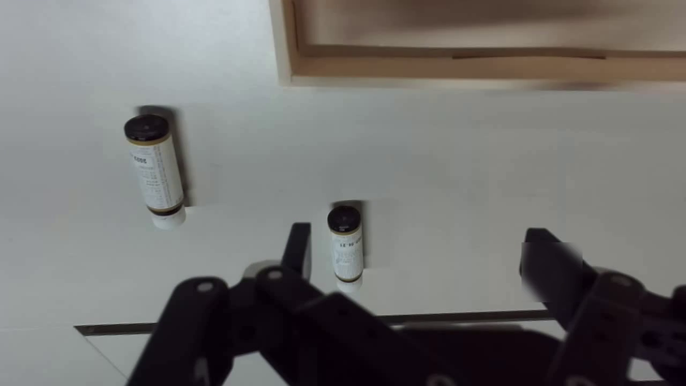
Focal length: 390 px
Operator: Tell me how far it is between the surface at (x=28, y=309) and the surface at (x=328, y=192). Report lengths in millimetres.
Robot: approx. 330 mm
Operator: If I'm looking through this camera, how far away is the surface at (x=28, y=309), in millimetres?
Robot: approx. 379 mm
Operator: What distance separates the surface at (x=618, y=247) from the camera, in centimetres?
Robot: approx. 31.9 cm
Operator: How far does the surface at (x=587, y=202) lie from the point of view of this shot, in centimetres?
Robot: approx. 28.5 cm
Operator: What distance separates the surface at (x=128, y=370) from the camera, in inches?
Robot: approx. 18.4 in
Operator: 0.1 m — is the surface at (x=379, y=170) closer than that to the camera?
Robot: no
